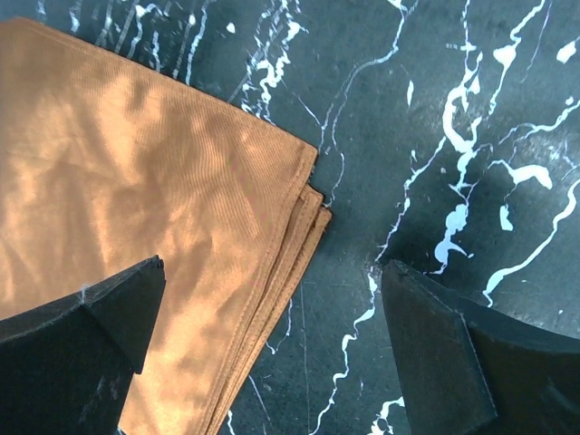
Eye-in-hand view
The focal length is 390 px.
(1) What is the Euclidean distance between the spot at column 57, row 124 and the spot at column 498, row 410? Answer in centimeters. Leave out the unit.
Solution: 30.1
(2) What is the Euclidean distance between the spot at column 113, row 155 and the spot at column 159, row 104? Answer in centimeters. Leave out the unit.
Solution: 5.2
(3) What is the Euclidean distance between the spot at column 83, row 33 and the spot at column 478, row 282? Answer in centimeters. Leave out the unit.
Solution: 27.8
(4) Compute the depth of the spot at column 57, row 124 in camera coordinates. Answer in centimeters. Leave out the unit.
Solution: 27.2
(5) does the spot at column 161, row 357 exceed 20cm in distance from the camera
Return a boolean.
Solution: True
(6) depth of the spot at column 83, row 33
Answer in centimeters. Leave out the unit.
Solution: 25.6
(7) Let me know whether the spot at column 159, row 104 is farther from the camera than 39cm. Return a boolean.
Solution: False
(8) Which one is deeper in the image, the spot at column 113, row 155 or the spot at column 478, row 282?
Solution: spot at column 113, row 155
